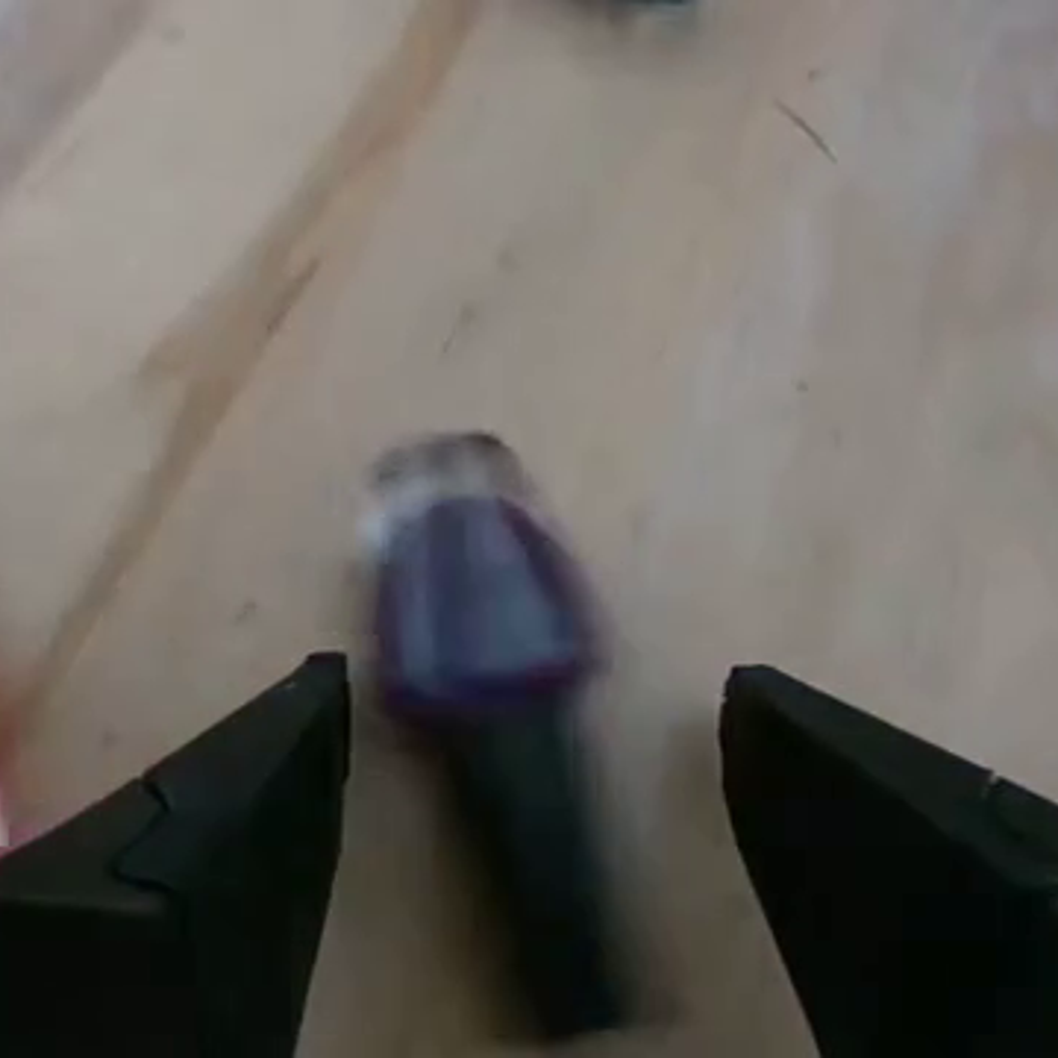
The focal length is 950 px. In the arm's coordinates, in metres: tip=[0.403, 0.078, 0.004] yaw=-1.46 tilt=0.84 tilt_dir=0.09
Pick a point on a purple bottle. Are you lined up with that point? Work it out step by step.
Purple bottle: at (480, 621)
Where the gripper would land if lowered straight down: (528, 699)
Gap right in the picture ≈ -0.007 m
Gap up in the picture ≈ 0.003 m
Picture right, in the arm's axes = (cos(yaw), sin(yaw)) = (cos(-1.46), sin(-1.46)) = (0.111, -0.994)
Picture up, in the arm's axes = (-sin(yaw), cos(yaw)) = (0.994, 0.111)
Move = gap right × picture right + gap up × picture up = -0.007 × (0.111, -0.994) + 0.003 × (0.994, 0.111) = (0.002, 0.007) m
New position = tip + move = (0.403, 0.078) + (0.002, 0.007) = (0.405, 0.085) m
Distance to move = √(0.002² + 0.007²) = 0.007 m
Lined up (within 0.02 m)? 0.007 < 0.02, so yes
